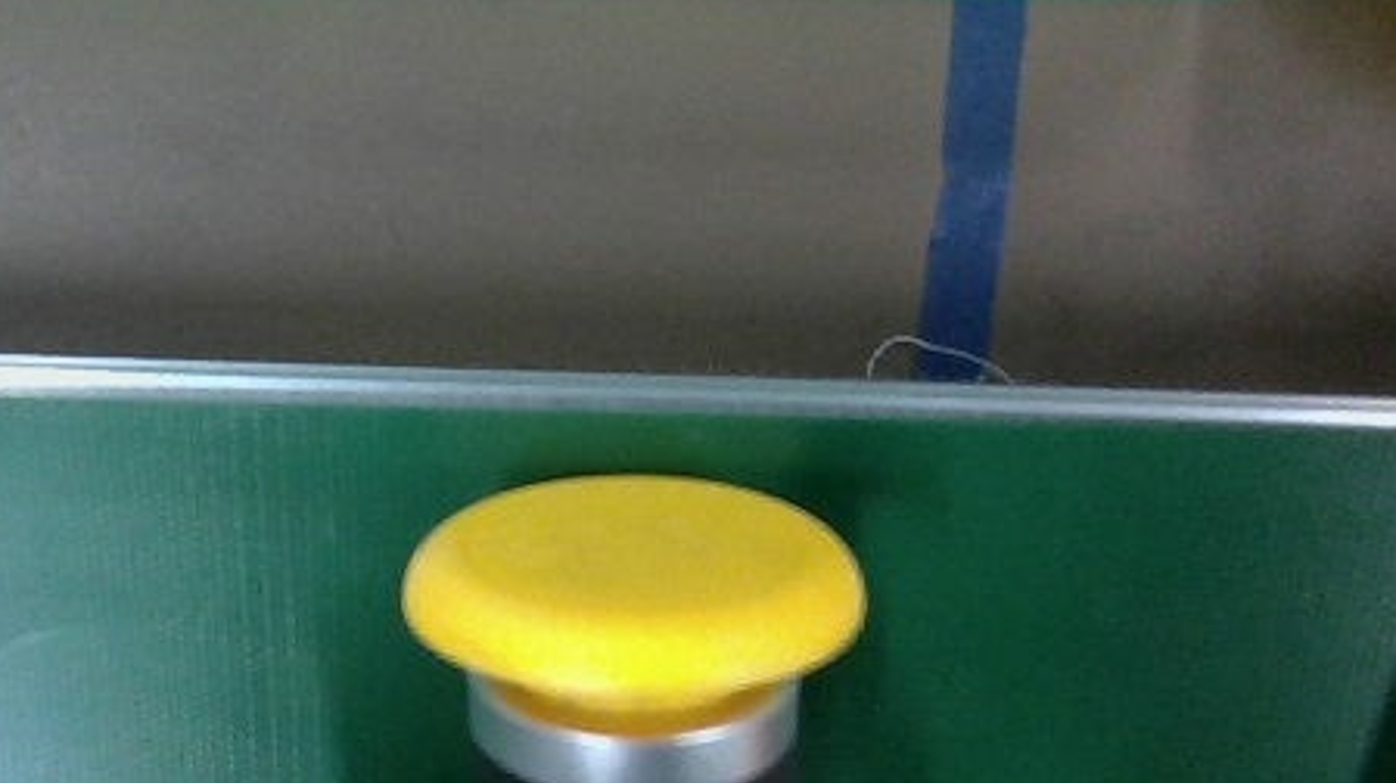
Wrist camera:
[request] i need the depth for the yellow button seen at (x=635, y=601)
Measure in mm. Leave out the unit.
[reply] 130
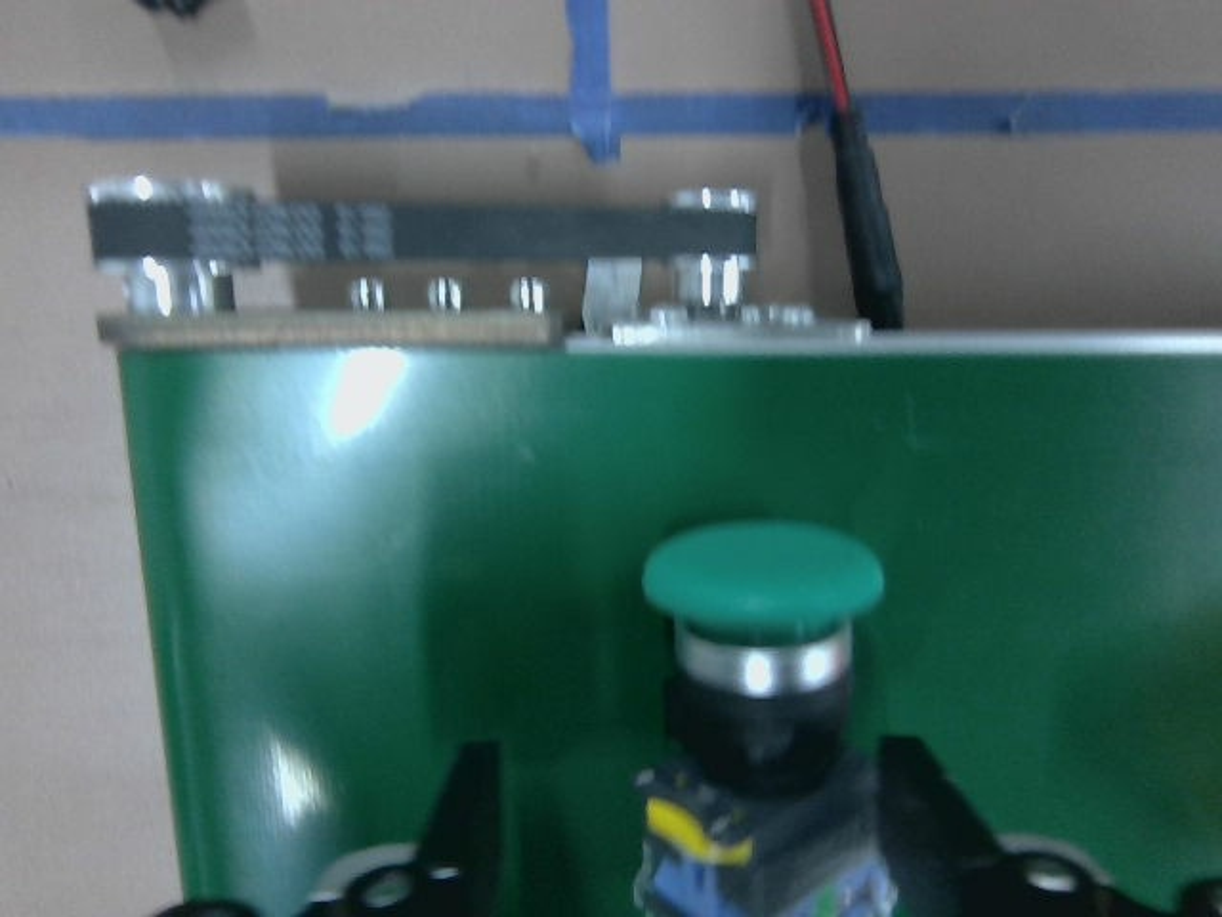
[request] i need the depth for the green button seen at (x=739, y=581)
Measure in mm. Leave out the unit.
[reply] 147
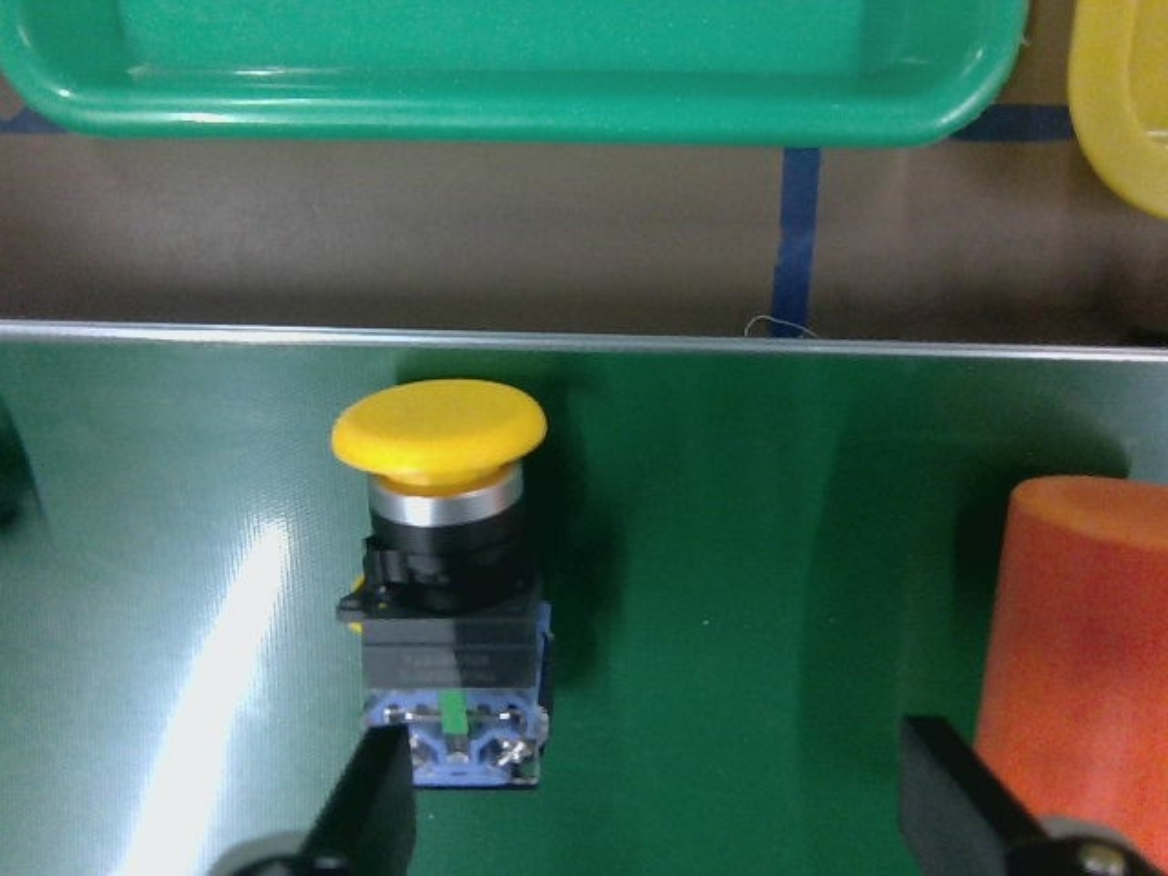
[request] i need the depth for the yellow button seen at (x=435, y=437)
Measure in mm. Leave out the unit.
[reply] 150
